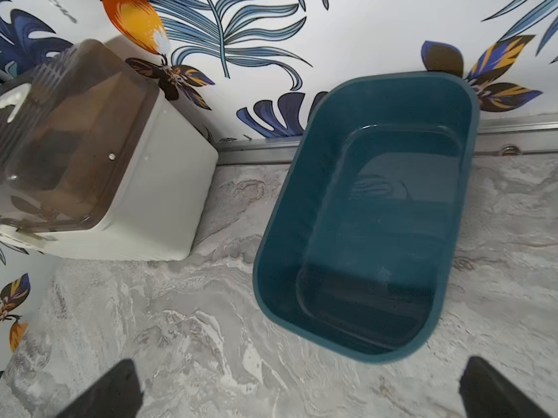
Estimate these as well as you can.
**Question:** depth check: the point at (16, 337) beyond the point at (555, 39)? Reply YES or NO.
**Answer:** YES

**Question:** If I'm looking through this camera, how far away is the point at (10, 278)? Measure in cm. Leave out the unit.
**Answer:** 64.0

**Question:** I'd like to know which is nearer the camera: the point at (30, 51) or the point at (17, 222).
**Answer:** point at (17, 222)

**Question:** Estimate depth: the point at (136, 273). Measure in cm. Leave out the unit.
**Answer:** 49.1

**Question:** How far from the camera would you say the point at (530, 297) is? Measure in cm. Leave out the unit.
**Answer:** 24.3

